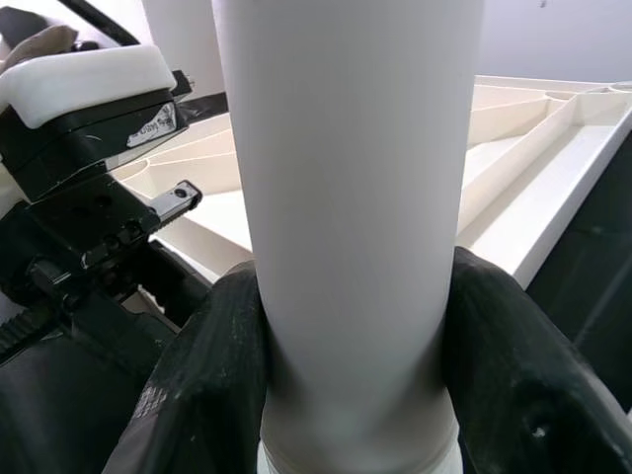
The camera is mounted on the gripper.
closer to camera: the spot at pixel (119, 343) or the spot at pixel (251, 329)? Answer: The spot at pixel (251, 329)
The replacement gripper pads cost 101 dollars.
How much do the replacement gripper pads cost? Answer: 101 dollars
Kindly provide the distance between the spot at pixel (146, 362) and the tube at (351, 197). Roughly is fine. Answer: About 4in
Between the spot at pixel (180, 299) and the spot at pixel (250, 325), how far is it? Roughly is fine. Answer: About 4in
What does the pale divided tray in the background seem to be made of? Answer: It seems to be made of plastic.
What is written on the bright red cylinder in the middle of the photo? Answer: The cylinder in the middle is white or pale grey, not bright red, and no writing can be seen on it.
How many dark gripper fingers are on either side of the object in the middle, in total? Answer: There are two dark gripper fingers.
